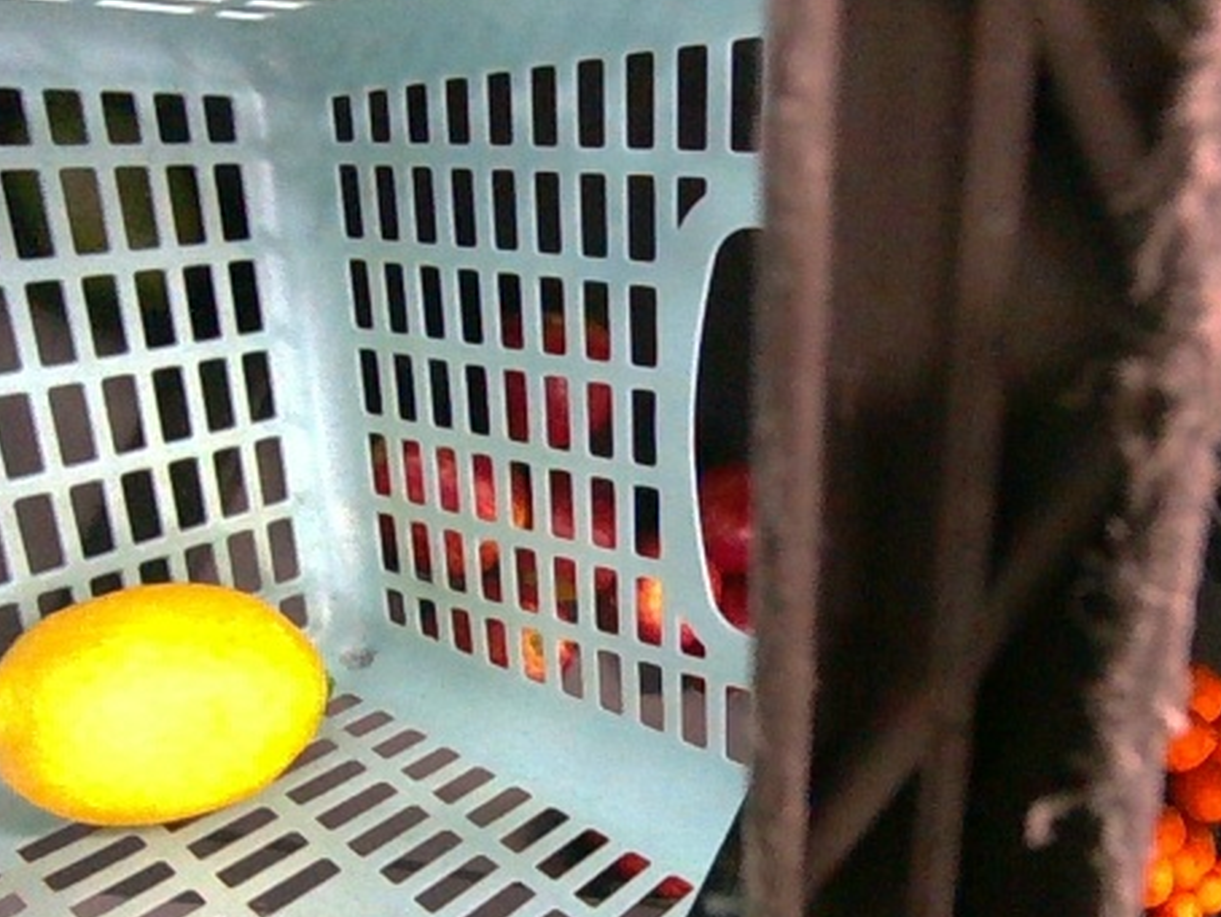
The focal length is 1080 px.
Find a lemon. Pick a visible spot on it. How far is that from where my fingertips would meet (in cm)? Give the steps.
Where the fingertips would meet: at (840, 757), depth ≈ 10.2 cm
Lemon: at (146, 703), depth ≈ 26.3 cm
Ahead = object depth − fingertip depth = 26.3 − 10.2 = 16.1 cm
Right of the fingertips ≈ -15.7 cm
Down from the fingertips ≈ 2.1 cm
Straight-line distance = √(ahead² + right² + down²) = √(16.1² + (-15.7)² + 2.1²) = 22.6 cm
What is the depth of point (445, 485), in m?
0.321
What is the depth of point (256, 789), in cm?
29.1
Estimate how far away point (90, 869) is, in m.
0.269
